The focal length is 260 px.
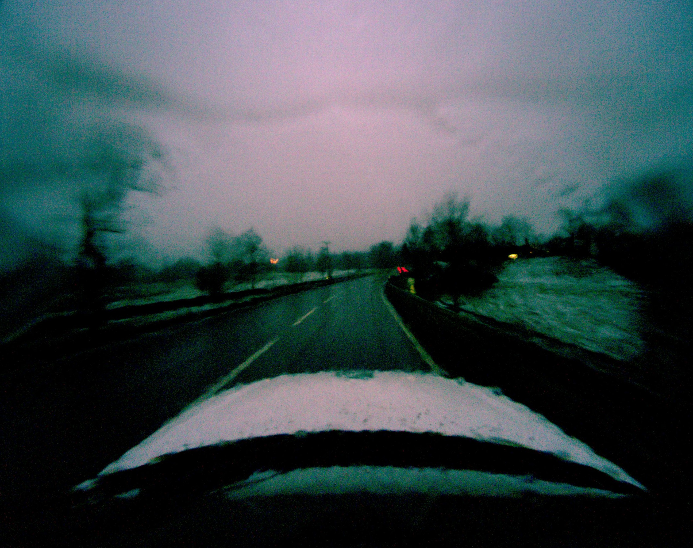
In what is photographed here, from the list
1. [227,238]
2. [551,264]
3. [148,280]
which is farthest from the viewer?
[551,264]

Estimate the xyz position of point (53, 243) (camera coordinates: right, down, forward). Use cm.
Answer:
(-2204, -213, 1921)

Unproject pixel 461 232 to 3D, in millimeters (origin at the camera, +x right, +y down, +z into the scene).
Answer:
(8422, -3021, 19893)

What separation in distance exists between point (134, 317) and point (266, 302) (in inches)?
287

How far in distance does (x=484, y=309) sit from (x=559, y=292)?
14727mm

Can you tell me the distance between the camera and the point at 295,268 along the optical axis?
3657 centimetres

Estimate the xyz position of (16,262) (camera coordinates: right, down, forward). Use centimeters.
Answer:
(-1104, -33, 854)

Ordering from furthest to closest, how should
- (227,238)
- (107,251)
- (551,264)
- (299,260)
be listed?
(551,264) > (299,260) > (107,251) > (227,238)

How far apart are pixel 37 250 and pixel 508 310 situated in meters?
36.1

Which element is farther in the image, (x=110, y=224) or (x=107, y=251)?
(x=110, y=224)

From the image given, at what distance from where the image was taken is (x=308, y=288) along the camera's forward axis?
2725cm

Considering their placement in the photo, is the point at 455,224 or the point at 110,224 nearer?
the point at 455,224

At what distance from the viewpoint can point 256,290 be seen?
15.1 meters

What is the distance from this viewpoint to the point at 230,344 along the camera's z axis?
5.63 metres

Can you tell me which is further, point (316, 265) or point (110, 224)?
point (316, 265)

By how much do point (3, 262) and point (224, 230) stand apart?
12.9 metres

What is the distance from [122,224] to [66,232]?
17.6 feet

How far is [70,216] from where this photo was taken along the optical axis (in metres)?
20.4

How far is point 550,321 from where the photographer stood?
1950 centimetres

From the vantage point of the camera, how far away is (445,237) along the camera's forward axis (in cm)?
2044

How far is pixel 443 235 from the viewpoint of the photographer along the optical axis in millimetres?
19424

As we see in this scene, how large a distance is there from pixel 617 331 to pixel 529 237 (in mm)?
62377

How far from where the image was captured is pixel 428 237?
17.8 m
